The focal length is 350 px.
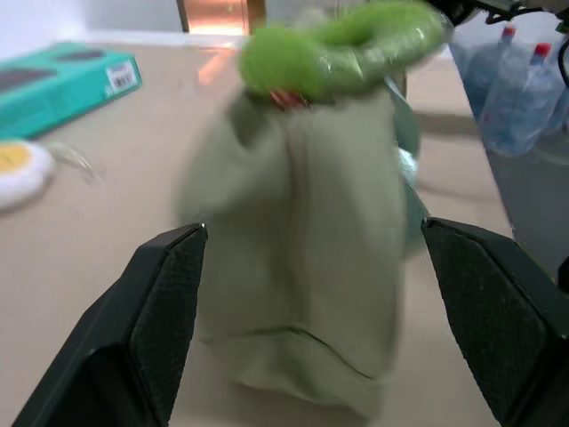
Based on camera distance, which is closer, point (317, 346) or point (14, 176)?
point (317, 346)

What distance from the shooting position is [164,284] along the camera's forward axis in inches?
2.78

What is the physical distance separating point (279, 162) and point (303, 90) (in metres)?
0.026

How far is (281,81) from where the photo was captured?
0.397 feet

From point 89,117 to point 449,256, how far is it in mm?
493

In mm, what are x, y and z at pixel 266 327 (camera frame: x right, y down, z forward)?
(-8, 49, 149)

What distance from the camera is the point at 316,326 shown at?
0.143 m

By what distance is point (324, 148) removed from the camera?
113 millimetres

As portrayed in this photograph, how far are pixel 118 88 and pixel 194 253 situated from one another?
1.593ft

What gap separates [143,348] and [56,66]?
0.530 metres

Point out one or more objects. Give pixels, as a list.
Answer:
- green pouch (302, 258)

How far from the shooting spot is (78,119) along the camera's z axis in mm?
451

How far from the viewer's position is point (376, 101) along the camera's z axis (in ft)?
0.407

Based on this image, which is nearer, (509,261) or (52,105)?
(509,261)

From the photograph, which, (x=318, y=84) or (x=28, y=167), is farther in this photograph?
(x=28, y=167)

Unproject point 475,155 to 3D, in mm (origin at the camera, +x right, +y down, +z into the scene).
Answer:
(205, -63, 377)

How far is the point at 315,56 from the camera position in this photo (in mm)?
118

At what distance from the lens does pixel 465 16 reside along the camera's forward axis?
28.3 centimetres
